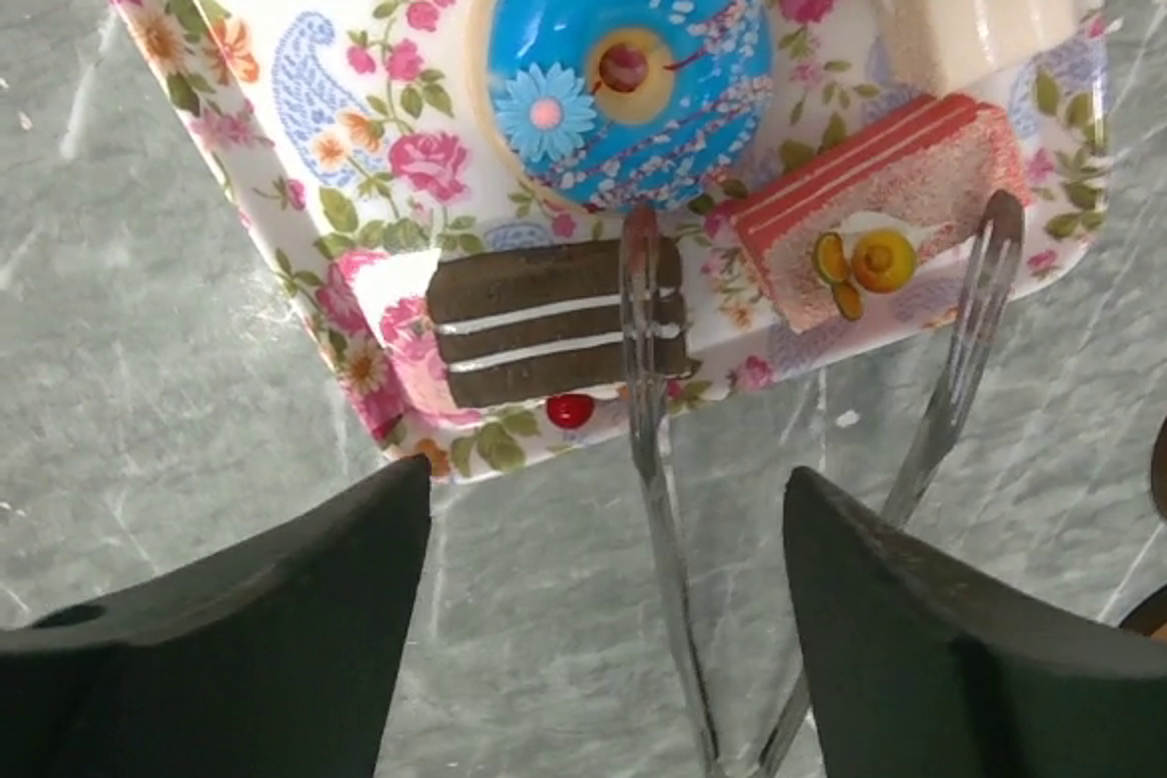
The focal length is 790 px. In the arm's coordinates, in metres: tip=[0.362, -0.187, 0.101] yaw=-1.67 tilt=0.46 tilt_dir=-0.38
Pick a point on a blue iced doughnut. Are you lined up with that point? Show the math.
Blue iced doughnut: at (620, 73)
Where the gripper would land: (586, 358)
Gap right in the picture ≈ 0.008 m
Gap up in the picture ≈ 0.069 m
Picture right, in the arm's axes = (cos(yaw), sin(yaw)) = (cos(-1.67), sin(-1.67)) = (-0.099, -0.995)
Picture up, in the arm's axes = (-sin(yaw), cos(yaw)) = (0.995, -0.099)
Move = gap right · picture right + gap up · picture up = 0.008 · (-0.099, -0.995) + 0.069 · (0.995, -0.099) = (0.068, -0.015) m
Target = tip + move = (0.362, -0.187) + (0.068, -0.015) = (0.430, -0.202) m
Distance to move = √(0.068² + (-0.015)²) = 0.070 m
Lined up (within 0.02 m)? 0.070 ≥ 0.02, so no
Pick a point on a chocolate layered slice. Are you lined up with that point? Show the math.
Chocolate layered slice: at (556, 315)
Where the gripper would land: (586, 358)
Gap right in the picture ≈ -0.007 m
Gap up in the picture ≈ 0.011 m
Picture right, in the arm's axes = (cos(yaw), sin(yaw)) = (cos(-1.67), sin(-1.67)) = (-0.099, -0.995)
Picture up, in the arm's axes = (-sin(yaw), cos(yaw)) = (0.995, -0.099)
Move = gap right · picture right + gap up · picture up = -0.007 · (-0.099, -0.995) + 0.011 · (0.995, -0.099) = (0.012, 0.006) m
Target = tip + move = (0.362, -0.187) + (0.012, 0.006) = (0.374, -0.181) m
Distance to move = √(0.012² + 0.006²) = 0.013 m
Lined up (within 0.02 m)? 0.013 < 0.02, so yes
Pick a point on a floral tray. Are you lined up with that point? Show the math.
Floral tray: at (300, 81)
Where the gripper would land: (586, 358)
Gap right in the picture ≈ -0.066 m
Gap up in the picture ≈ 0.066 m
Picture right, in the arm's axes = (cos(yaw), sin(yaw)) = (cos(-1.67), sin(-1.67)) = (-0.099, -0.995)
Picture up, in the arm's axes = (-sin(yaw), cos(yaw)) = (0.995, -0.099)
Move = gap right · picture right + gap up · picture up = -0.066 · (-0.099, -0.995) + 0.066 · (0.995, -0.099) = (0.072, 0.059) m
Target = tip + move = (0.362, -0.187) + (0.072, 0.059) = (0.434, -0.128) m
Distance to move = √(0.072² + 0.059²) = 0.093 m
Lined up (within 0.02 m)? 0.093 ≥ 0.02, so no
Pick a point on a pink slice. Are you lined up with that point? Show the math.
Pink slice: at (880, 221)
Where the gripper would land: (586, 358)
Gap right in the picture ≈ 0.069 m
Gap up in the picture ≈ 0.037 m
Picture right, in the arm's axes = (cos(yaw), sin(yaw)) = (cos(-1.67), sin(-1.67)) = (-0.099, -0.995)
Picture up, in the arm's axes = (-sin(yaw), cos(yaw)) = (0.995, -0.099)
Move = gap right · picture right + gap up · picture up = 0.069 · (-0.099, -0.995) + 0.037 · (0.995, -0.099) = (0.030, -0.072) m
Target = tip + move = (0.362, -0.187) + (0.030, -0.072) = (0.392, -0.259) m
Distance to move = √(0.030² + (-0.072)²) = 0.078 m
Lined up (within 0.02 m)? 0.078 ≥ 0.02, so no
